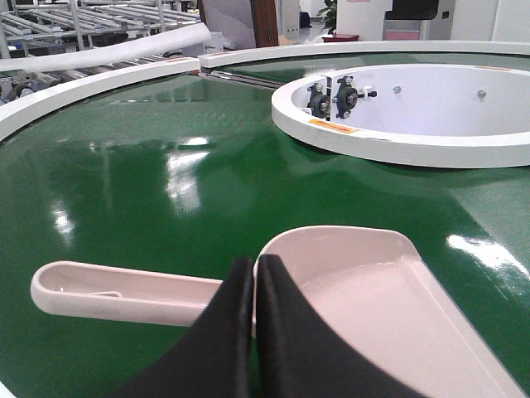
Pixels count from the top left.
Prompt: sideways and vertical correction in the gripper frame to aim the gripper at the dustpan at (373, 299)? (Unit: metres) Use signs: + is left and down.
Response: (-0.099, 0.136)

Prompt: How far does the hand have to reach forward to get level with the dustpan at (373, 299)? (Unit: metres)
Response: 0.168

